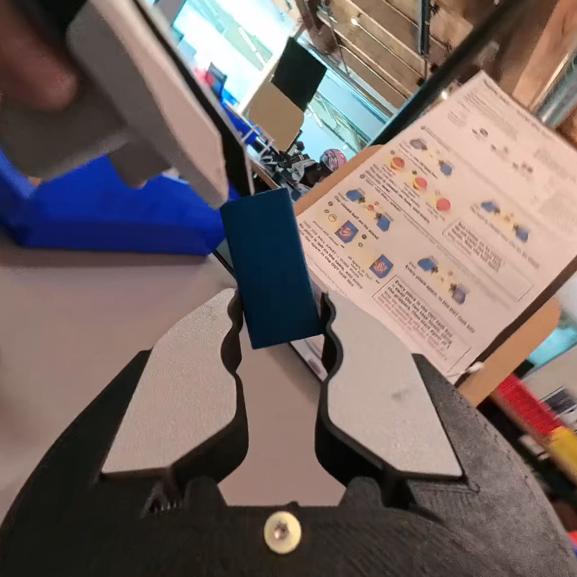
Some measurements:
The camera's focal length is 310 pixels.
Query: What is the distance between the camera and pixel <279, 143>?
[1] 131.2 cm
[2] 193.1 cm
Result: 2
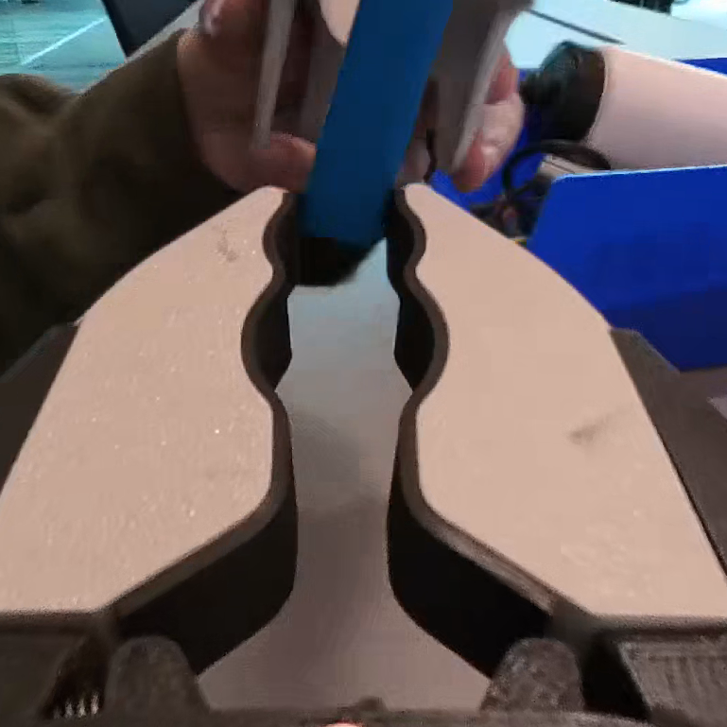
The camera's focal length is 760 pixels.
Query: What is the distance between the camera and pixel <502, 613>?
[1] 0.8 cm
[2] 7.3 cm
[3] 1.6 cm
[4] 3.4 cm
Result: 2
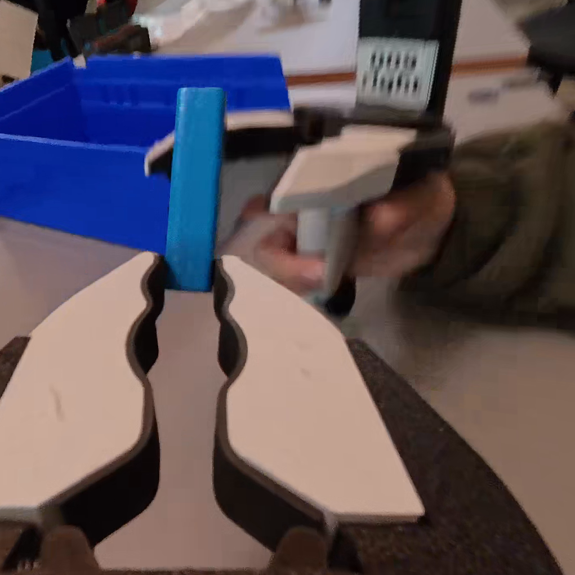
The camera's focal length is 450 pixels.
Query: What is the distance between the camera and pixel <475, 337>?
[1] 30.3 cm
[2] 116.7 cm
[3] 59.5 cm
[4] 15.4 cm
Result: 1
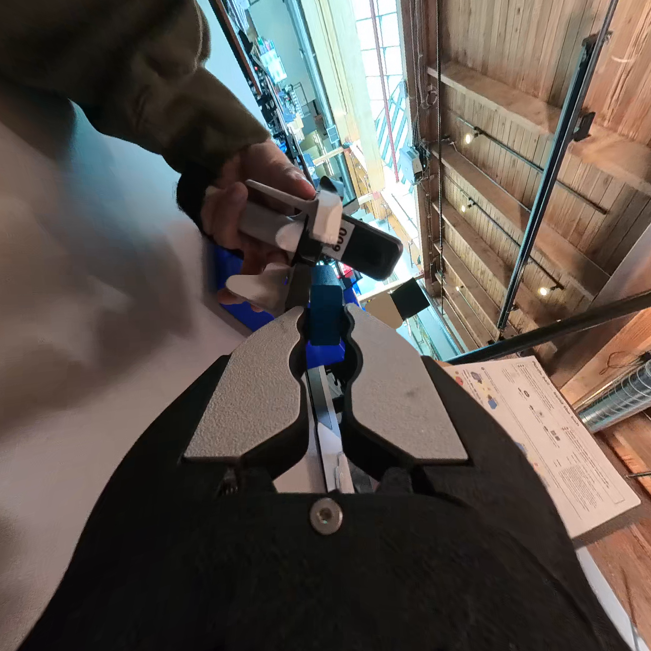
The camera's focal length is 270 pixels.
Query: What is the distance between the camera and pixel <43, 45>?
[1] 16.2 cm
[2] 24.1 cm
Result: 1
